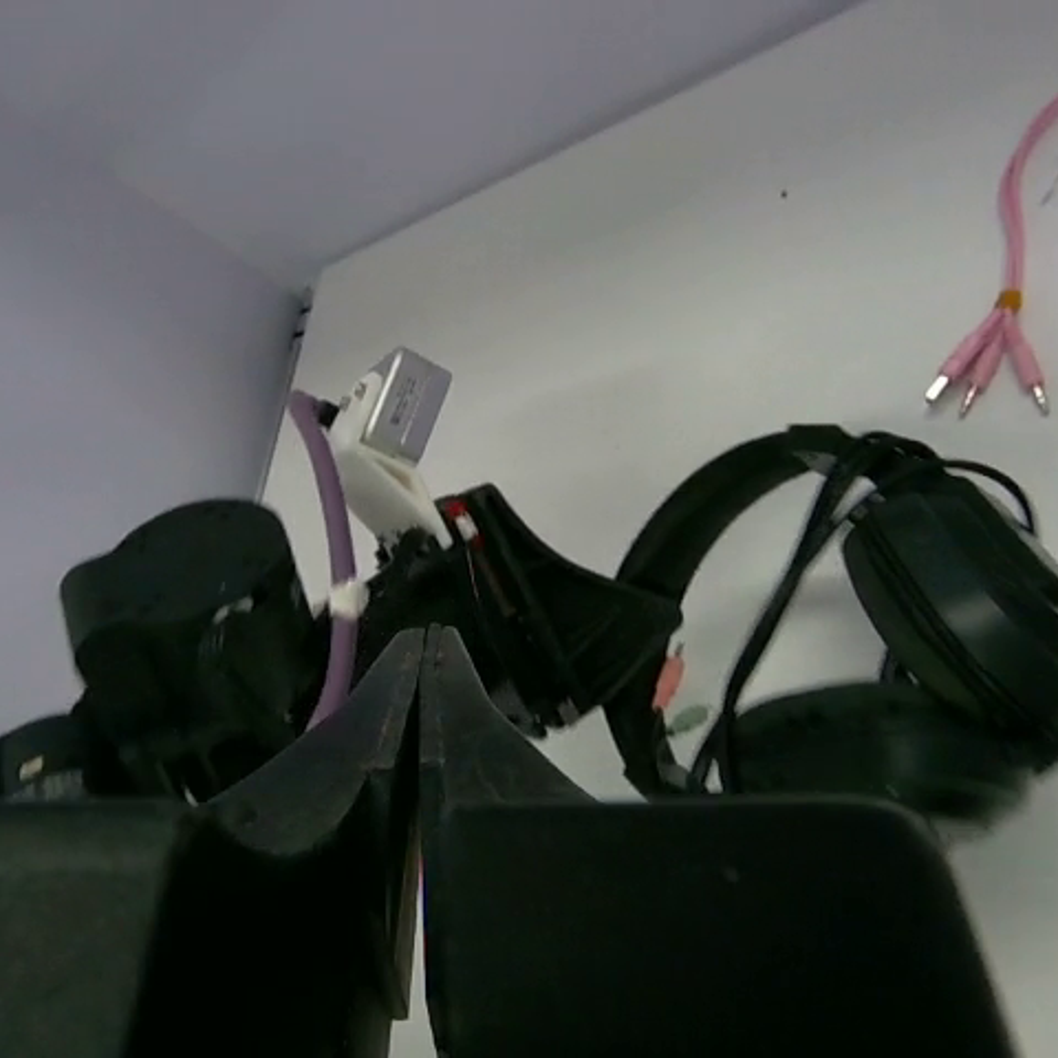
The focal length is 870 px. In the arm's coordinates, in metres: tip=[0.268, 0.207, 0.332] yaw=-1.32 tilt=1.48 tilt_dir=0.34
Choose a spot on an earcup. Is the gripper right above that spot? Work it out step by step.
Earcup: at (867, 739)
Going straight down, the gripper lands at: (985, 892)
Gap right in the picture ≈ 0.013 m, ignoring height (the point only appears left of the landing spot because of the viewpoint)
Gap up in the picture ≈ 0.026 m
Picture right, in the arm's axes = (cos(yaw), sin(yaw)) = (cos(-1.32), sin(-1.32)) = (0.248, -0.969)
Picture up, in the arm's axes = (-sin(yaw), cos(yaw)) = (0.969, 0.248)
Move = gap right · picture right + gap up · picture up = 0.013 · (0.248, -0.969) + 0.026 · (0.969, 0.248) = (0.028, -0.006) m
Target = tip + move = (0.268, 0.207) + (0.028, -0.006) = (0.296, 0.201) m
Length of the move = √(0.028² + (-0.006)²) = 0.029 m
Lined up (within 0.02 m)? 0.029 ≥ 0.02, so no
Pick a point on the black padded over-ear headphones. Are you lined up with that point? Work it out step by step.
Black padded over-ear headphones: at (986, 693)
Going straight down, the gripper lands at: (985, 892)
Gap right in the picture ≈ 0.047 m
Gap up in the picture ≈ 0.031 m
Picture right, in the arm's axes = (cos(yaw), sin(yaw)) = (cos(-1.32), sin(-1.32)) = (0.248, -0.969)
Picture up, in the arm's axes = (-sin(yaw), cos(yaw)) = (0.969, 0.248)
Move = gap right · picture right + gap up · picture up = 0.047 · (0.248, -0.969) + 0.031 · (0.969, 0.248) = (0.042, -0.038) m
Target = tip + move = (0.268, 0.207) + (0.042, -0.038) = (0.310, 0.169) m
Length of the move = √(0.042² + (-0.038)²) = 0.057 m
Lined up (within 0.02 m)? 0.057 ≥ 0.02, so no
